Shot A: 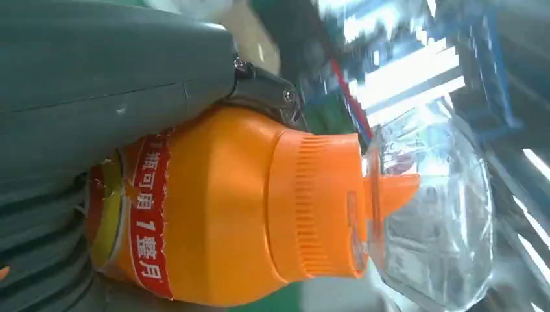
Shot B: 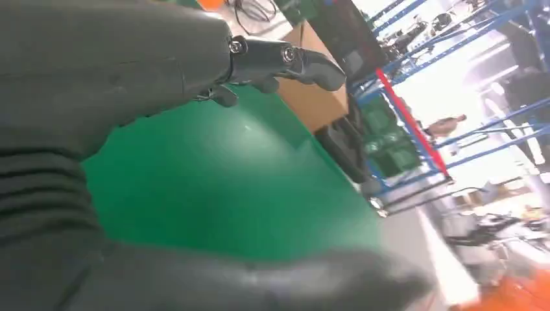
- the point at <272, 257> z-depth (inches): 15.9
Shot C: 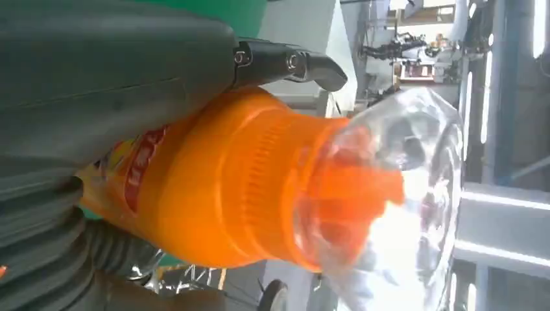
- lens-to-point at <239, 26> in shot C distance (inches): 23.8
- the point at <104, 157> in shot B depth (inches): 11.2
